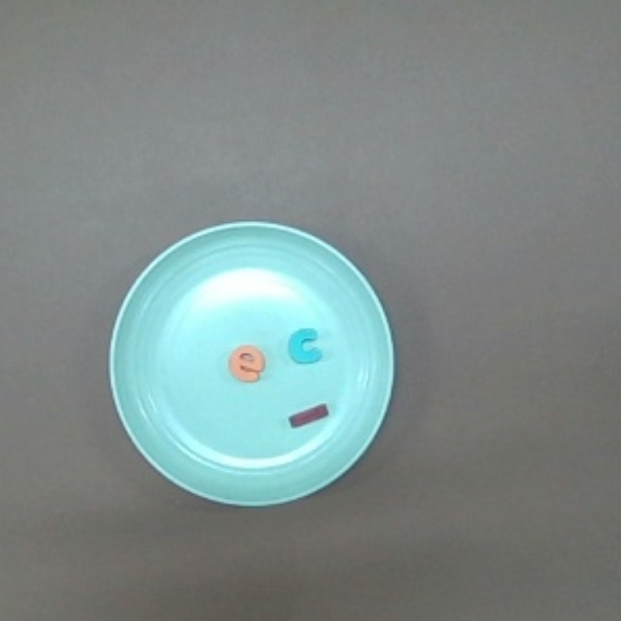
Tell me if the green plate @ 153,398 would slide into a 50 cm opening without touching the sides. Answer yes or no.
yes
